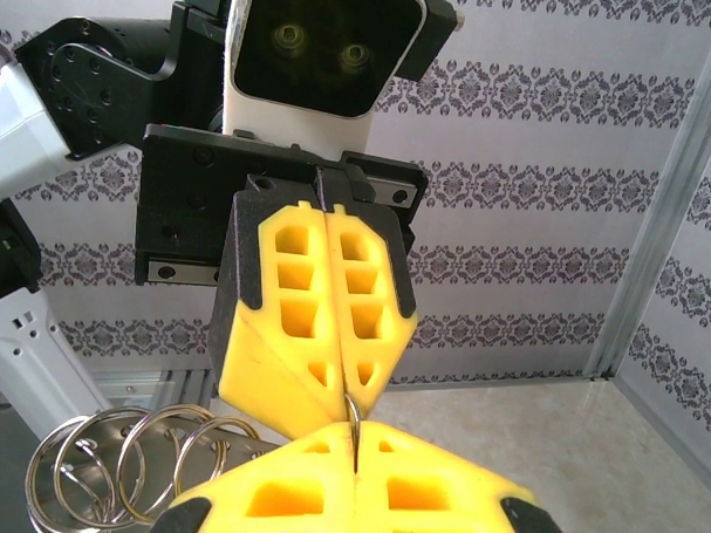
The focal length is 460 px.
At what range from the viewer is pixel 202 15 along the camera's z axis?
7.99 inches

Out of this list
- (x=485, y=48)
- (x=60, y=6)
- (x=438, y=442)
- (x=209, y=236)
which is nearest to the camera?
(x=209, y=236)

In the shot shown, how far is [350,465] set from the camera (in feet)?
0.240

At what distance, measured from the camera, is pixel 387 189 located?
0.178 m

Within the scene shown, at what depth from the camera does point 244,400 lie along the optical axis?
0.391 ft

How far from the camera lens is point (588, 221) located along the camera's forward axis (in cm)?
74.9

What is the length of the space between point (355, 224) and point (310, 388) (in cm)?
5.4

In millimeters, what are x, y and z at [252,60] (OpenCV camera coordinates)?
(-30, -60, 134)

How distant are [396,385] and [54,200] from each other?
60.1 cm

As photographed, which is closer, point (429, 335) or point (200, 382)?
point (200, 382)

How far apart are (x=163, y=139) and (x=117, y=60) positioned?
0.374 feet

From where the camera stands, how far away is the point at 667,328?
0.764 metres

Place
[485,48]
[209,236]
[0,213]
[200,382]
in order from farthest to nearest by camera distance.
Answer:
[200,382] → [485,48] → [0,213] → [209,236]

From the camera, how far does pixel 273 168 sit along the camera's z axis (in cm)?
14.7

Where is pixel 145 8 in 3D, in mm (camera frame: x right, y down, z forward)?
(-244, -300, 534)

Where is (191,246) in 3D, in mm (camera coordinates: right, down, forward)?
(-57, -7, 160)

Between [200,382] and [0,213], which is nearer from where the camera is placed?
[0,213]

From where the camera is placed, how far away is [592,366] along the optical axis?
0.895m

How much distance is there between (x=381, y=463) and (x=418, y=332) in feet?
2.456

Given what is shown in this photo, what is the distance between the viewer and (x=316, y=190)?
14.9 cm

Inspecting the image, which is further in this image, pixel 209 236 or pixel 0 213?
pixel 0 213

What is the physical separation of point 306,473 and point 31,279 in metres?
0.397

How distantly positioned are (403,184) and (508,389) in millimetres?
706
